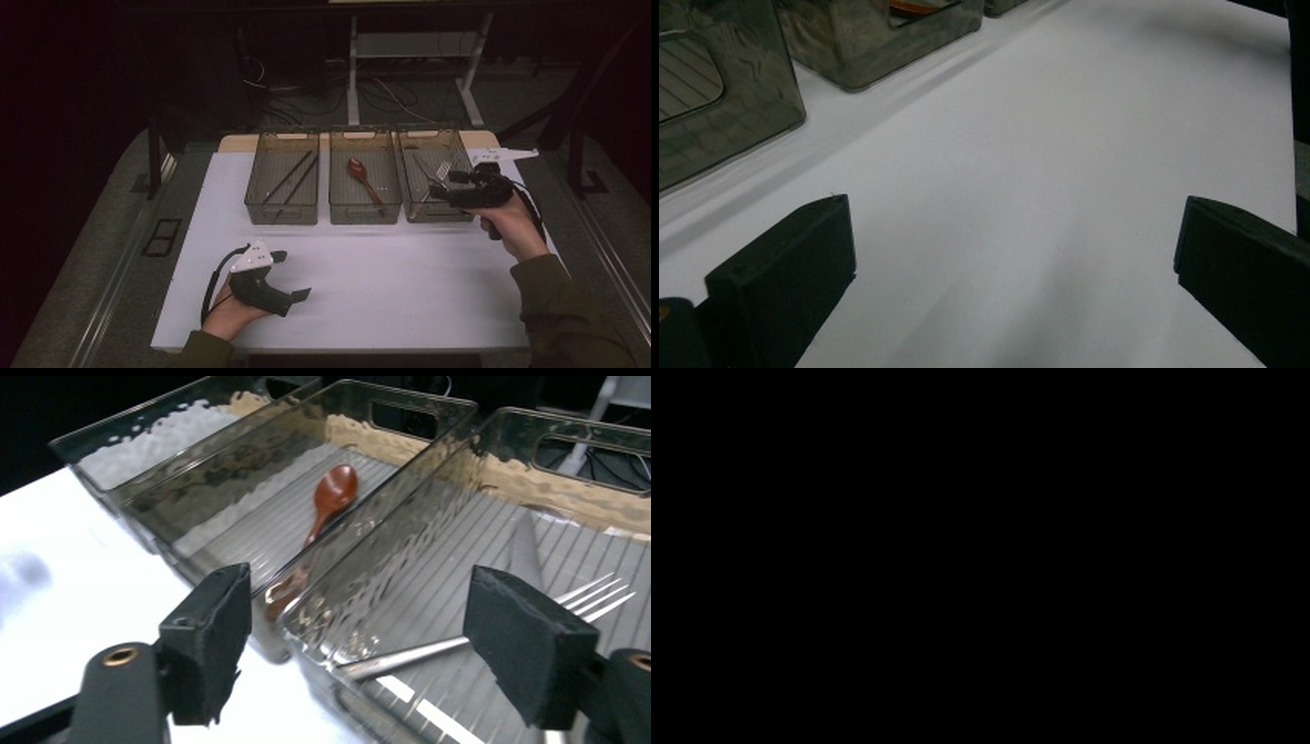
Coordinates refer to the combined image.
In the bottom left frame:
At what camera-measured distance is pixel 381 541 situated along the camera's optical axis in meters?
0.21

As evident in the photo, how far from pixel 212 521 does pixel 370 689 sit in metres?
0.21

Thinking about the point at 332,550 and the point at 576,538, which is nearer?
the point at 332,550

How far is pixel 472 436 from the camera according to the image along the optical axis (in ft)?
0.83

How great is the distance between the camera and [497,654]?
8.3cm

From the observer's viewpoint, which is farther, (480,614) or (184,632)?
(480,614)

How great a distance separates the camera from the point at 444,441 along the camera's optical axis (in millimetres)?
251

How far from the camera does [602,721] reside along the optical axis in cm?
6.0

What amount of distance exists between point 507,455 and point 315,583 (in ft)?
0.74

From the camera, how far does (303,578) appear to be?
0.642 ft

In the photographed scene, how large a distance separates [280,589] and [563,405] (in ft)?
7.17

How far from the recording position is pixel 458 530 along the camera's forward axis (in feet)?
0.93

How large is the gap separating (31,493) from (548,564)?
23.64 inches

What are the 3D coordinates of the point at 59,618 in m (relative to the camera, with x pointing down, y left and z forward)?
(0.051, 0.228, 0.284)

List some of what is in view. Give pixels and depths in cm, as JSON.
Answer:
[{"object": "metal fork", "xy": [415, 654], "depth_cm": 21.2}, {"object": "red-brown spoon", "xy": [330, 498], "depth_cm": 31.4}]

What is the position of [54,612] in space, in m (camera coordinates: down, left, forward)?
(0.047, 0.237, 0.290)

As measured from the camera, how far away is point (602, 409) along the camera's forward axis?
4.031 feet

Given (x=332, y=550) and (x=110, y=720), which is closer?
(x=110, y=720)
